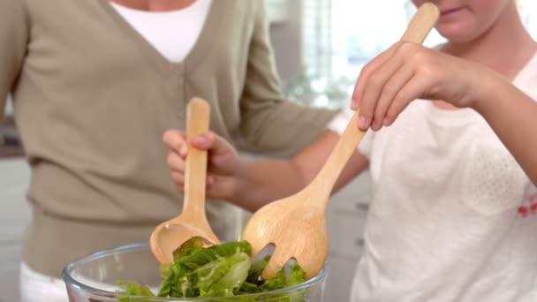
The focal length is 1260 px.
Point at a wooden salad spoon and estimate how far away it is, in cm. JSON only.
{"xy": [192, 193], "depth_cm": 136.8}
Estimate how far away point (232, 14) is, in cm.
170.9
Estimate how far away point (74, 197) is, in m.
1.664
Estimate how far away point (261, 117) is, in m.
1.841
